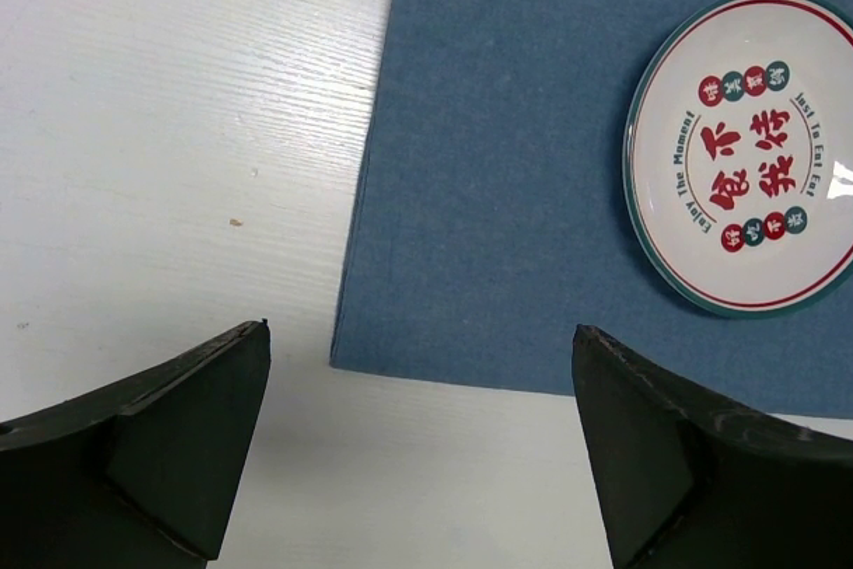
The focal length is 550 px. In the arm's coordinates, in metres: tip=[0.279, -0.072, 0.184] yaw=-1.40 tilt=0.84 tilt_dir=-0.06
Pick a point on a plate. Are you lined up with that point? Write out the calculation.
Plate: at (758, 150)
Going straight down, the gripper lands at: (358, 282)
Error right in the image: about 0.256 m
Error up in the image: about 0.081 m
Image right, in the arm's axes = (cos(yaw), sin(yaw)) = (cos(-1.40), sin(-1.40)) = (0.170, -0.985)
Image up, in the arm's axes = (-sin(yaw), cos(yaw)) = (0.985, 0.170)
Move = error right * image right + error up * image up = 0.256 * (0.170, -0.985) + 0.081 * (0.985, 0.170) = (0.123, -0.238) m
Target = tip + move = (0.279, -0.072) + (0.123, -0.238) = (0.402, -0.310) m
Distance to move = sqrt(0.123^2 + (-0.238)^2) = 0.268 m
Lined up (within 0.02 m)? 0.268 >= 0.02, so no
